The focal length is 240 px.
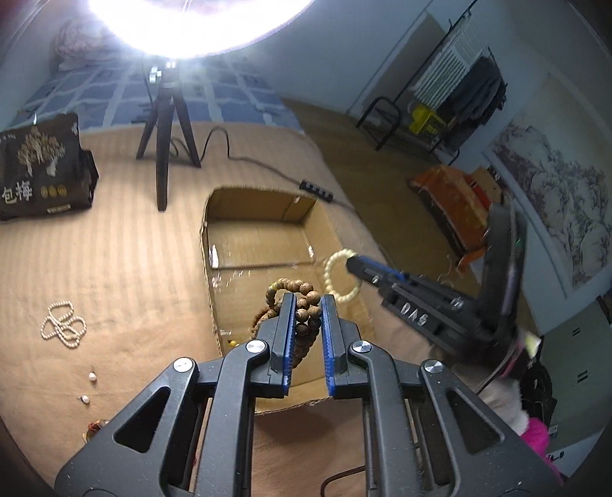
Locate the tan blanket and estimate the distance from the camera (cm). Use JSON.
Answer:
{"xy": [115, 249], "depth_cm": 23.2}

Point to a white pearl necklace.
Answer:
(63, 324)

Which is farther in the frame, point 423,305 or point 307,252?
point 307,252

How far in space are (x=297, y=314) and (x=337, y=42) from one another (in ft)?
6.204

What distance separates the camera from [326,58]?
1.363 meters

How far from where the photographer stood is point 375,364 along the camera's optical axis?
0.068 metres

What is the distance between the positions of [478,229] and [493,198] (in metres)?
0.412

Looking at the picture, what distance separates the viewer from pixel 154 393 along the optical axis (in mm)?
48

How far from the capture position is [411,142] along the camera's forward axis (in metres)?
2.339

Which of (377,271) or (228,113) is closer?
(377,271)

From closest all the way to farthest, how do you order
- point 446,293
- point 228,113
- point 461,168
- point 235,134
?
point 446,293
point 235,134
point 228,113
point 461,168

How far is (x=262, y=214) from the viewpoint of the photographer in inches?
13.76

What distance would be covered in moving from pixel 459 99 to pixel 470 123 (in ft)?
1.099

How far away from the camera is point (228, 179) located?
391 mm

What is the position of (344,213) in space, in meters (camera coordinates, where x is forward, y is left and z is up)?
(0.477, -0.078, 0.057)

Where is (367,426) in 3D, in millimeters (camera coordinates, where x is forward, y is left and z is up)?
(51, -18, -53)

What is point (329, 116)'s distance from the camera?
1704 mm

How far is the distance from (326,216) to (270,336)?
27.0cm

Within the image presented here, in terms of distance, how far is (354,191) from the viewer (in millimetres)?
1204
